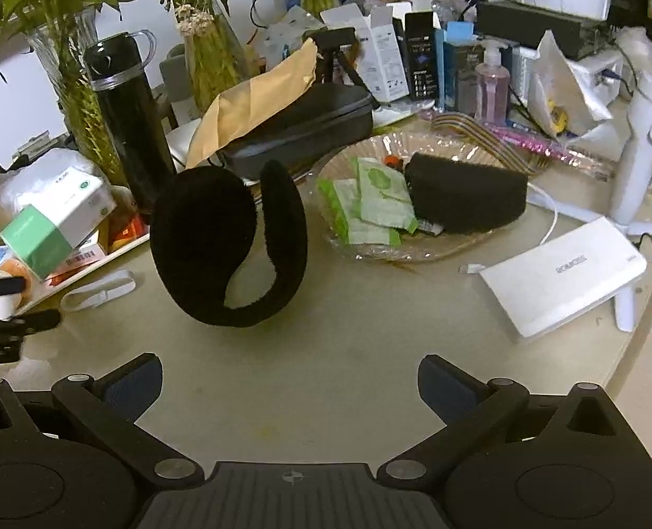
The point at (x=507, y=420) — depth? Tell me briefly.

0.074 meters, roughly.

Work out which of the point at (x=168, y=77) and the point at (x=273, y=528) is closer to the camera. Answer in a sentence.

I'd say the point at (x=273, y=528).

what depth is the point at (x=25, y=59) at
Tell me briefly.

Around 0.699 meters.

